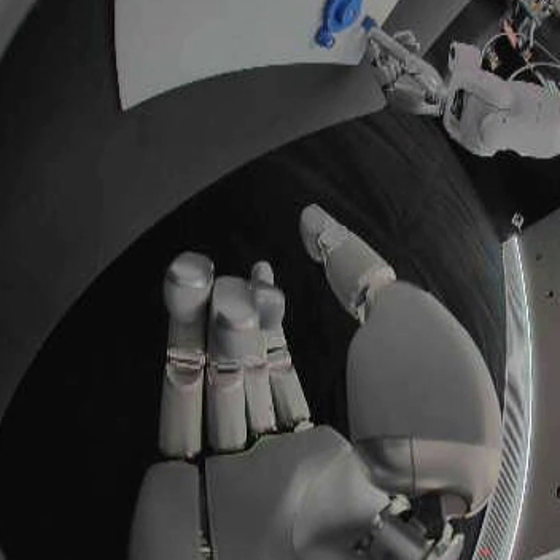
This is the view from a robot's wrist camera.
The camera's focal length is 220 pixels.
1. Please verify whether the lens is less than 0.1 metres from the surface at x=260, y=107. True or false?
false
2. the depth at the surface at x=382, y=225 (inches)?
40.3 inches
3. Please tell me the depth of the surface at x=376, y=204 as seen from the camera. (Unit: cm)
105.7 centimetres
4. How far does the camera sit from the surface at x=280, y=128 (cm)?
35.5 centimetres
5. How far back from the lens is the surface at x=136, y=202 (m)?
0.222 metres
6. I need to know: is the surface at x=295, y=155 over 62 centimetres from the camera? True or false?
true
